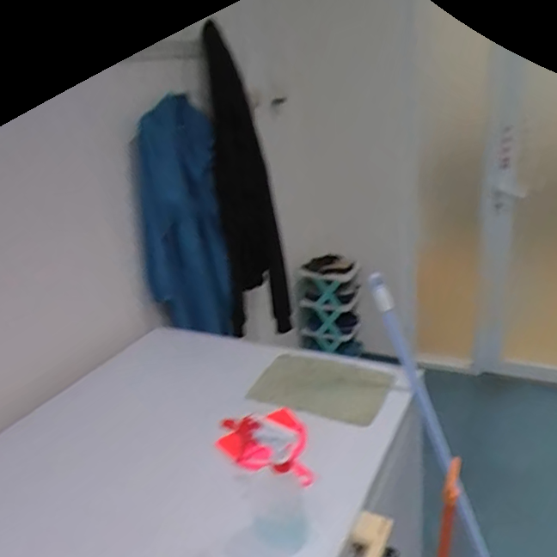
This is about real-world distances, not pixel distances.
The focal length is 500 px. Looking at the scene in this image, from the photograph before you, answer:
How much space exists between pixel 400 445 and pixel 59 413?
2.566ft

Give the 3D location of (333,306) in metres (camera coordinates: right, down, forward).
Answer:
(0.268, 0.135, 2.392)

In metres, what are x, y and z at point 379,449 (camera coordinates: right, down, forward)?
(0.189, 0.319, 0.925)

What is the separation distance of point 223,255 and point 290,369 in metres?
0.687

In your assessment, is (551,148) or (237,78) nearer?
(237,78)

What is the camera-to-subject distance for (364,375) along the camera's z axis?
1.127 m

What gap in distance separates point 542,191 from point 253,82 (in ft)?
4.387

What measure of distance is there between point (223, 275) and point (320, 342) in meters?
0.838

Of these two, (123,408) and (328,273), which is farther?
(328,273)

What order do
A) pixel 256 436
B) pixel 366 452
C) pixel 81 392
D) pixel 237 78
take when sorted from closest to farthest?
1. pixel 256 436
2. pixel 366 452
3. pixel 81 392
4. pixel 237 78

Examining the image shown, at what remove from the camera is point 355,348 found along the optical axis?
8.069 feet

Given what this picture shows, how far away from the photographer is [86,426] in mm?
1229

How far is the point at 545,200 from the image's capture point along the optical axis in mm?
2163

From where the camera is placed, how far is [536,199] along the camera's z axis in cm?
216.6

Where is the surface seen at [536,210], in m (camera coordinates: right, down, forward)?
(1.140, -0.302, 2.186)

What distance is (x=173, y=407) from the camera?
4.478ft

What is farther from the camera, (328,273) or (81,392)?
(328,273)

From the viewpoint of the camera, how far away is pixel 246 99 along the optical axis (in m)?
1.752

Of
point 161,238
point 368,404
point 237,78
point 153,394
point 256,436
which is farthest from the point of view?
point 237,78

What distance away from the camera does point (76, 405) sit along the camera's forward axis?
1208 mm

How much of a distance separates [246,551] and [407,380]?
1.627 ft

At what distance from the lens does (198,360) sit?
1442mm

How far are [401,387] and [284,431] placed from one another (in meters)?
0.466
